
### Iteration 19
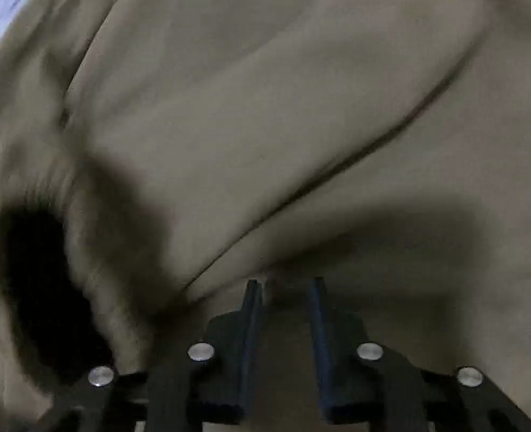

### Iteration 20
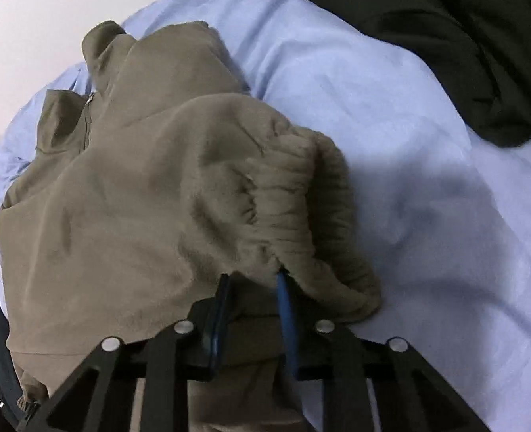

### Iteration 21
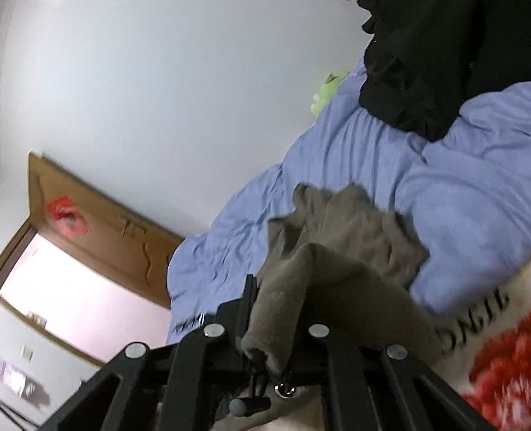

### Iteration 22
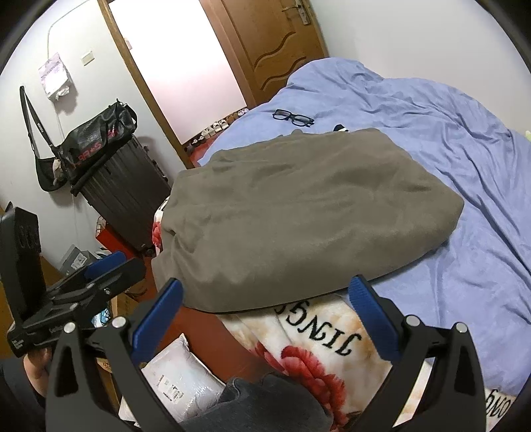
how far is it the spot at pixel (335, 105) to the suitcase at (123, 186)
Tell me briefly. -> 107.7 centimeters
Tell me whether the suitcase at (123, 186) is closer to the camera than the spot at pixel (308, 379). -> No.
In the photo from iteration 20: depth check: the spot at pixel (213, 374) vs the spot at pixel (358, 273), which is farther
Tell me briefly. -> The spot at pixel (358, 273) sits farther back.
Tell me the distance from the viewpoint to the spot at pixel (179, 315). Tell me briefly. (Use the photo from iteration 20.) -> Estimated at 10.4 centimeters.
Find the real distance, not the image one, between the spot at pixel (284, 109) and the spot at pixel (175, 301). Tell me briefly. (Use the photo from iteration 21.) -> Looks like 105.5 centimeters.
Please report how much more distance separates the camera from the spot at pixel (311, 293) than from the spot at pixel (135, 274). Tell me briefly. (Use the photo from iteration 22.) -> The spot at pixel (311, 293) is 11.8 centimeters farther back.
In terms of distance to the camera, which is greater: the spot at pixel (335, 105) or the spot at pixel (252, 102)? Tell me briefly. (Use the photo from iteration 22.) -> The spot at pixel (252, 102) is the more distant one.
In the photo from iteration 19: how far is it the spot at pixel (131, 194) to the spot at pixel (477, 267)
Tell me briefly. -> They're about 18.0 centimeters apart.
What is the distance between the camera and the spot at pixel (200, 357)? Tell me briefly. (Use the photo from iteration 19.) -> About 7.8 centimeters from the camera.
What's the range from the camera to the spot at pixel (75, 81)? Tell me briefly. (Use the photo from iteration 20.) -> Depth: 26.0 centimeters.
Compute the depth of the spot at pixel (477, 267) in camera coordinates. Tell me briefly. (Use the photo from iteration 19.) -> Estimated at 13.2 centimeters.
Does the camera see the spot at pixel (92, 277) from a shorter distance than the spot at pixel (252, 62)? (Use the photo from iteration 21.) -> No.
